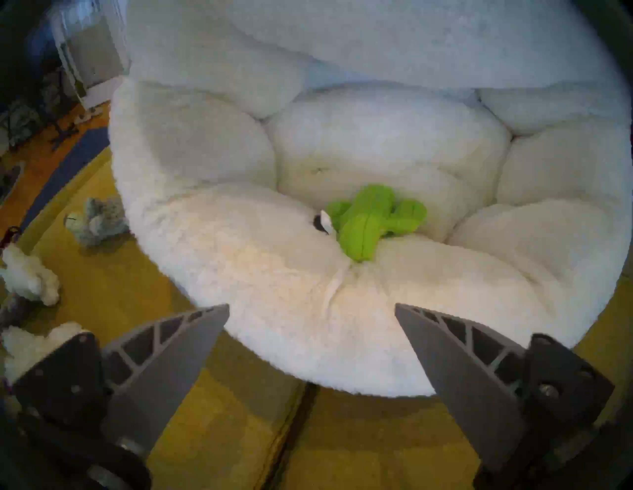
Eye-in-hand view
- the dog bed at (239,274) z distance from camera: 0.150 metres
- the point at (79,195) z distance from camera: 0.405 metres
- the green cactus at (371,220) z distance from camera: 0.192 metres
- the point at (349,355) z distance from camera: 0.136 metres
